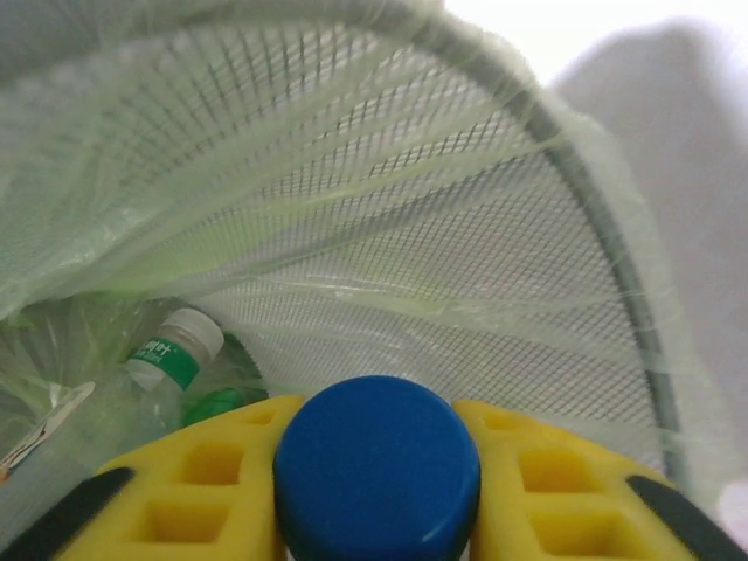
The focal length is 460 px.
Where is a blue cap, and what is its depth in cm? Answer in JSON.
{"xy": [378, 472], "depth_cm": 6.1}
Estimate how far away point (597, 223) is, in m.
0.16
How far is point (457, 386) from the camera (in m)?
0.23
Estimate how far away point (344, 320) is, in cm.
25.1
